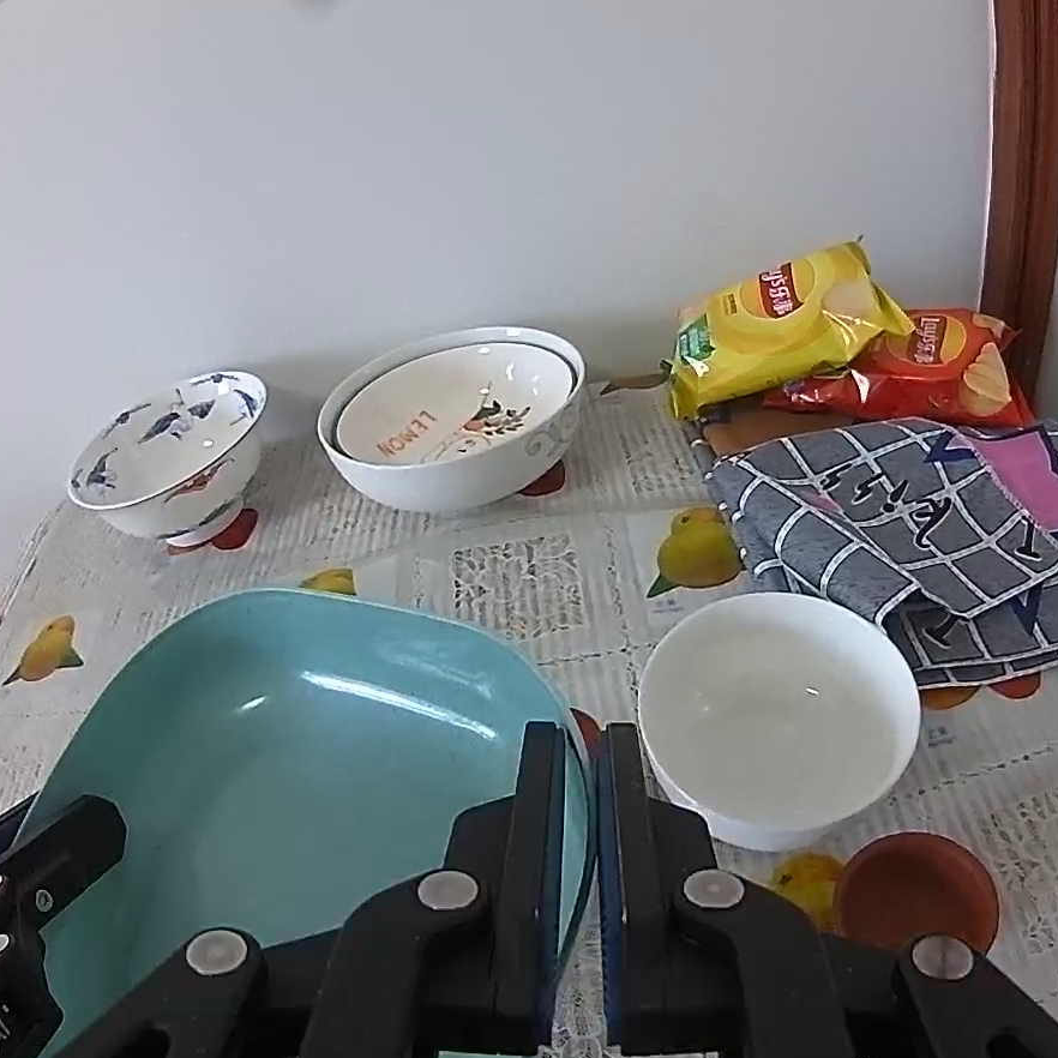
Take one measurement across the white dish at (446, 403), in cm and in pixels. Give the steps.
True size: about 18.5 cm
Edges: (333, 440), (570, 365)
Size in the image = sqrt((570 - 333)^2 + (440 - 365)^2) = 249 px
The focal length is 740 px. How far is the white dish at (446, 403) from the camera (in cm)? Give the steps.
Depth = focal length * true size / size in the image = 740 * 18.5 / 249 = 55.0 cm
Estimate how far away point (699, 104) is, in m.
0.51
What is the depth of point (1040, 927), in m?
0.25
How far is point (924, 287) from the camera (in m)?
0.63
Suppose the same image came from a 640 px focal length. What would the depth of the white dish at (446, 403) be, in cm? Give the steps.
Depth = focal length * true size / size in the image = 640 * 18.5 / 249 = 47.6 cm
